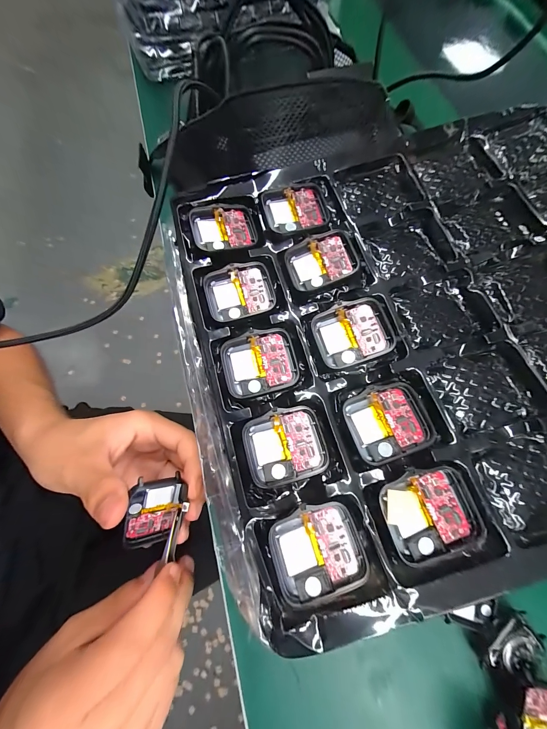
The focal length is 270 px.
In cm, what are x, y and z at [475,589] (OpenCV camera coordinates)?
(8.7, 9.8, 11.7)

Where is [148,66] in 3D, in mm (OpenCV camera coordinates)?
(-181, -432, 391)

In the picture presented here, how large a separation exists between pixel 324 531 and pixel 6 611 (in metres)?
0.34

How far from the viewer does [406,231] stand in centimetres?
19.2

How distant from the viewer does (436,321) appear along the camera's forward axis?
0.551ft

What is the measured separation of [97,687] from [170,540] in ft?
0.22

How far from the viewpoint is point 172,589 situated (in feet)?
0.53

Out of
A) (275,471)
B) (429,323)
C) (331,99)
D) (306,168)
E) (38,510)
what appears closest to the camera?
(275,471)

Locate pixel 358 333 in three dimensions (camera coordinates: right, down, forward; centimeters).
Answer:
(5.0, -1.9, 16.1)

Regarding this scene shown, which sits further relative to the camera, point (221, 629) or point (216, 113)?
point (221, 629)

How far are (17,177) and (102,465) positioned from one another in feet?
5.45

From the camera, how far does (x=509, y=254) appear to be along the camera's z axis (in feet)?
0.58

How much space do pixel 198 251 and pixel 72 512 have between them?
0.33 m

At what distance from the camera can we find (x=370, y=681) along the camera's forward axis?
196mm

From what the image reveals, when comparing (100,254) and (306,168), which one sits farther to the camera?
(100,254)

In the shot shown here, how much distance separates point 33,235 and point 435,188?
1.58 meters

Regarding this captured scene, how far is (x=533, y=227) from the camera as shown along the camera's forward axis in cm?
18.0

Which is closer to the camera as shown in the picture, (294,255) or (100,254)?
(294,255)

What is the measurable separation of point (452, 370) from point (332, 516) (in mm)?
106

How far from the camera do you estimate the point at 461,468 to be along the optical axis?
0.14 m

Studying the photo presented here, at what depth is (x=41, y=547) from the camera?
286 mm

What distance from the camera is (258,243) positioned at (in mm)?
183

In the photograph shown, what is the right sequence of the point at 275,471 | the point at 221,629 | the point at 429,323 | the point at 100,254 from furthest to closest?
the point at 100,254 > the point at 221,629 > the point at 429,323 > the point at 275,471
